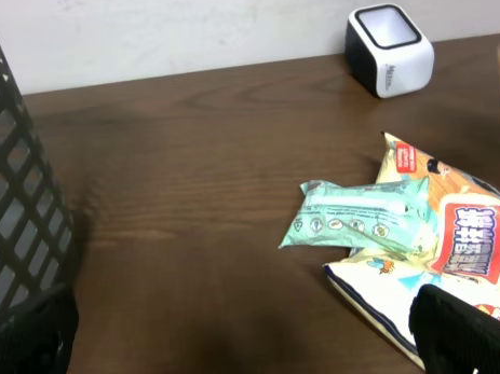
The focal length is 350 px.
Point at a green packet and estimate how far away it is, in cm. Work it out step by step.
Position in the image: (374, 216)
Edge pixels: (293, 221), (430, 217)
Apparent size = sqrt((430 - 293)**2 + (221 - 217)**2) = 137 px
Physical size ~ 11.0 cm
Distance from the camera = focal length * physical size / apparent size = 350 * 11.0 / 137 = 28.1 cm
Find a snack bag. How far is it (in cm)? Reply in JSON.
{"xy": [468, 261], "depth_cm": 25.6}
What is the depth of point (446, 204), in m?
0.275
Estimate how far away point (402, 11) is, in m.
0.493
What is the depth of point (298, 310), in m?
0.283
